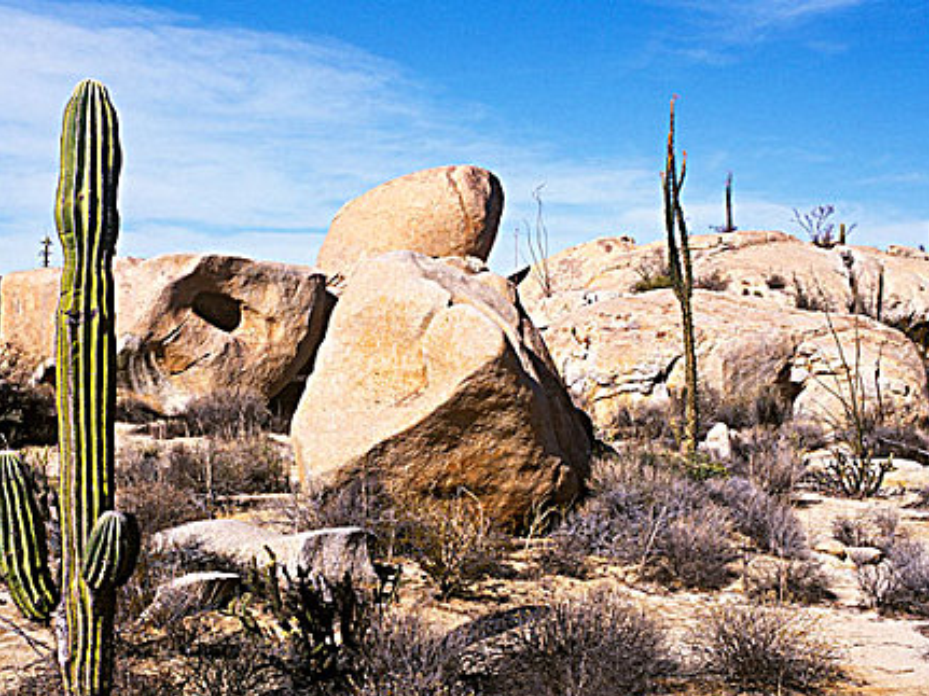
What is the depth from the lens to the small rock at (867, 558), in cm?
768.4
